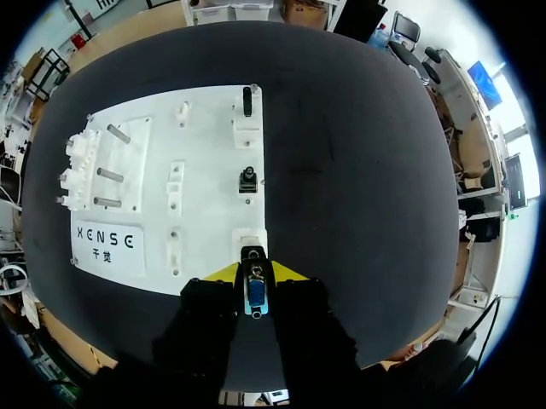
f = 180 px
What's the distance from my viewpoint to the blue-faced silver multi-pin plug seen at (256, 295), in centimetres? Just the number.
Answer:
9.7
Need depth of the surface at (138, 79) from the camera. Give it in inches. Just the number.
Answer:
7.8
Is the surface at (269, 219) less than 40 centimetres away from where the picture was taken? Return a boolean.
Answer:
true
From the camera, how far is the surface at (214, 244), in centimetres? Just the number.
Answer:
17.4
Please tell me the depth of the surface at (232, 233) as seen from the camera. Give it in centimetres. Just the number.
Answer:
17.7
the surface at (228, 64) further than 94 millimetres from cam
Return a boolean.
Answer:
true
